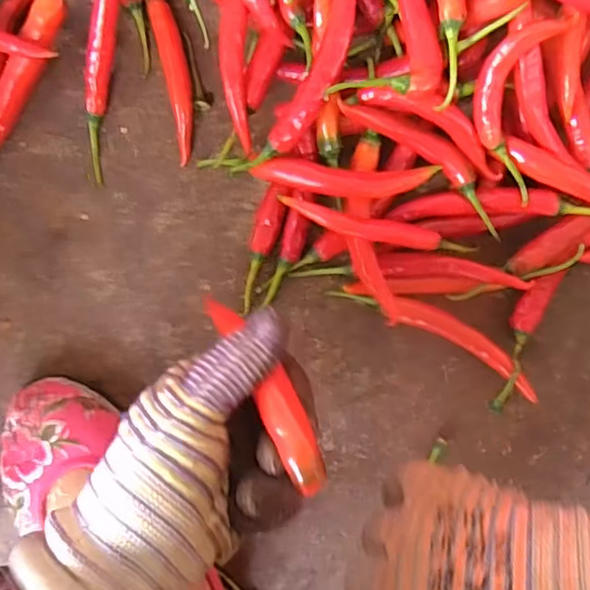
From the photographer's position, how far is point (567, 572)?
0.227 meters

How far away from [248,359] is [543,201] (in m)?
0.231

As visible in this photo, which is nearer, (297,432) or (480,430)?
(297,432)

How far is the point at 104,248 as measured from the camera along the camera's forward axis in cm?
41.9

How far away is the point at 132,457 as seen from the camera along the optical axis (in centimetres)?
24.1

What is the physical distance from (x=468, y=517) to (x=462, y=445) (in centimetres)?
18.8

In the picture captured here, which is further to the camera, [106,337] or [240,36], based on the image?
[106,337]

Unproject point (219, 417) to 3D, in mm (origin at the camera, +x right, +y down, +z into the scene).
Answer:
(-31, 50, 251)

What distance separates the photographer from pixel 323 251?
0.409m

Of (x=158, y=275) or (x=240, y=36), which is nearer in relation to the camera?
(x=240, y=36)

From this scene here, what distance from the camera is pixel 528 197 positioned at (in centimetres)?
38.0

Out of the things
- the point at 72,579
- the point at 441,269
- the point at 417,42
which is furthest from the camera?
the point at 441,269

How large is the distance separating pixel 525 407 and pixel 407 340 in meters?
0.093

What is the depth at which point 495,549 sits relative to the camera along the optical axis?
0.233 meters

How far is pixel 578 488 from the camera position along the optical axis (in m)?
0.431

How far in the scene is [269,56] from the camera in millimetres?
375

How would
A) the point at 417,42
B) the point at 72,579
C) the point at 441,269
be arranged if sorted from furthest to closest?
the point at 441,269
the point at 417,42
the point at 72,579

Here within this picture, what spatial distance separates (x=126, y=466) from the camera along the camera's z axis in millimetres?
240

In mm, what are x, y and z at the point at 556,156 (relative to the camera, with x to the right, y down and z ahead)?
(163, -87, 379)

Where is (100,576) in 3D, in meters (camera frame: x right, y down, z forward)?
(-0.072, 0.104, 0.228)

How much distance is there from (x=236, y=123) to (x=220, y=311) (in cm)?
12.6

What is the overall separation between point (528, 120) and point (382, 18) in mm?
111

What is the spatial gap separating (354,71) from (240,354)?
0.219 metres
